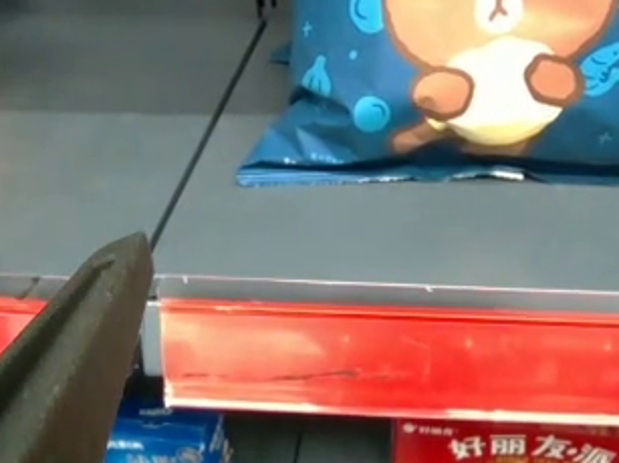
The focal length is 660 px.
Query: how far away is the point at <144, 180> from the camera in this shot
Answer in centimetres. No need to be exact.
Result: Approximately 30 centimetres.
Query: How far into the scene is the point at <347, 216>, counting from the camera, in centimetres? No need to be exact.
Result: Approximately 27 centimetres.
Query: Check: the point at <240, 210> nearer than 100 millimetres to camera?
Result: Nope.
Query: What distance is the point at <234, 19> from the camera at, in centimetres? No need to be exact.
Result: Approximately 47 centimetres.
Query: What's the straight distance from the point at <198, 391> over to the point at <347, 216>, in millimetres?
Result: Approximately 92 millimetres.
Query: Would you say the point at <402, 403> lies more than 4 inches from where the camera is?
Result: Yep.
